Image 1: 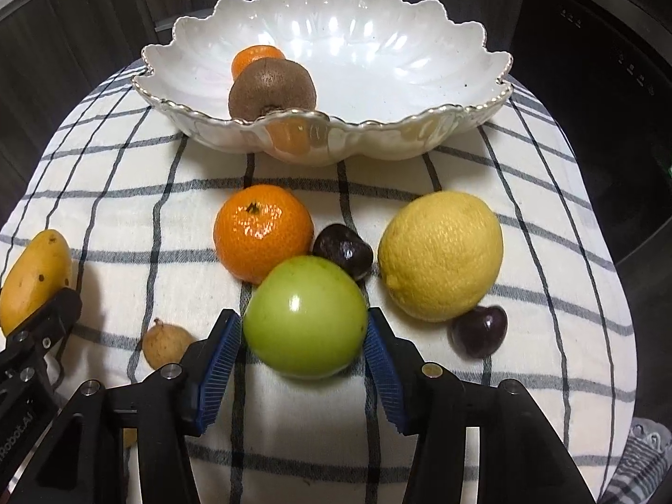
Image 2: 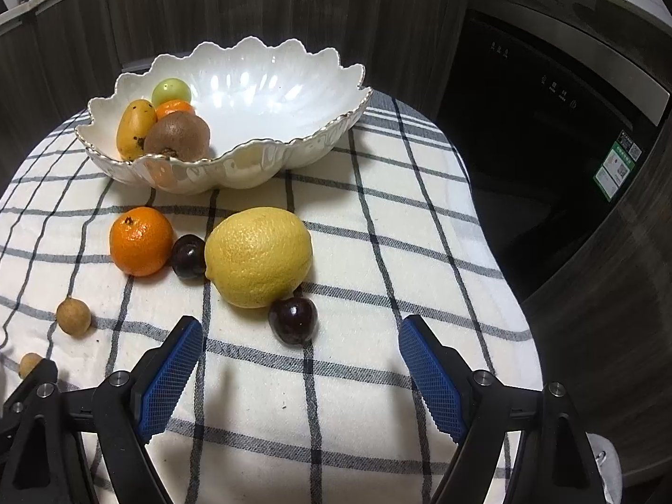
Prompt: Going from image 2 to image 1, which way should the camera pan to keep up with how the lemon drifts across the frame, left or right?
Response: Right

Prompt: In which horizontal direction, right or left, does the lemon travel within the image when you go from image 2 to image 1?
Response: Right

